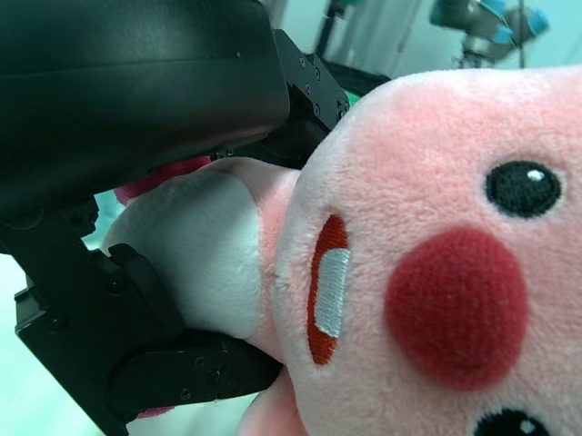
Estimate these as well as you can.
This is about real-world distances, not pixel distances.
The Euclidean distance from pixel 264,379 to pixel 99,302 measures 47 mm.
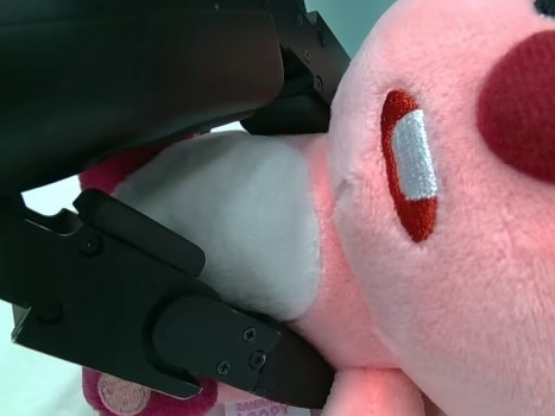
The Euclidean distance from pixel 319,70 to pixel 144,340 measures 79 mm.
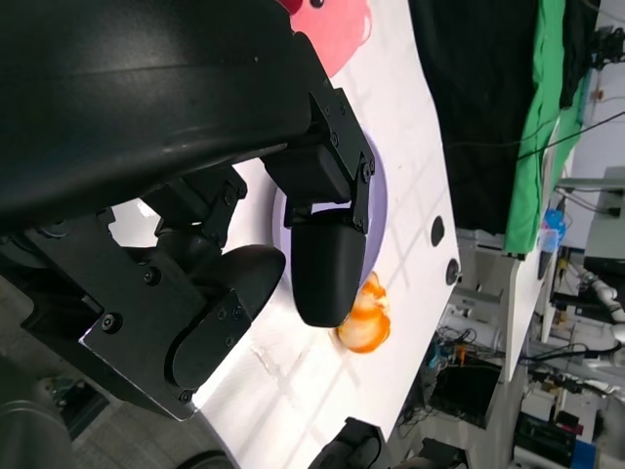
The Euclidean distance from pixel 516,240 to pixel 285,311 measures 836 mm.
